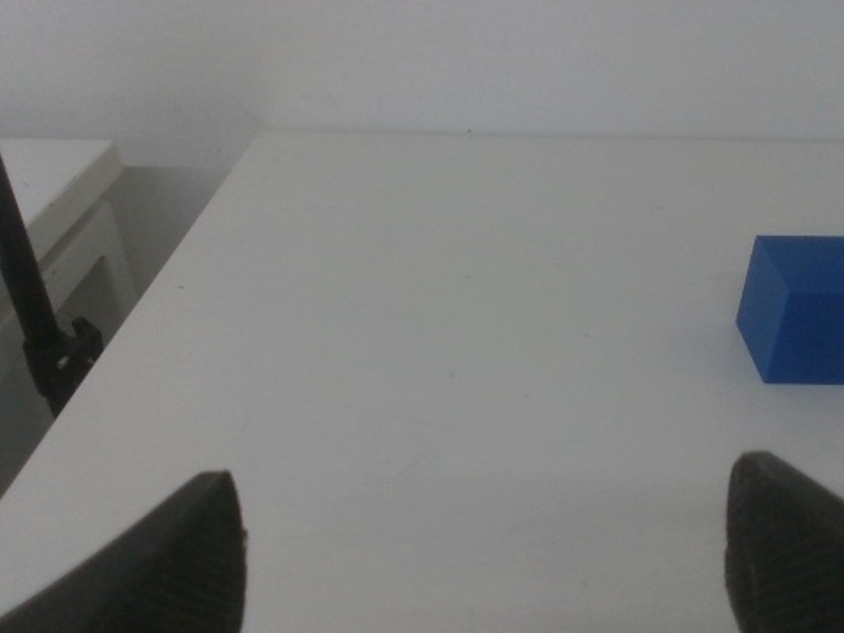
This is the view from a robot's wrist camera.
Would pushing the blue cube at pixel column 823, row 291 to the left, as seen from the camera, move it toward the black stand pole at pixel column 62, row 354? yes
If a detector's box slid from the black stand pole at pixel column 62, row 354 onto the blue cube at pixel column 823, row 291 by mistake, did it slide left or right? right
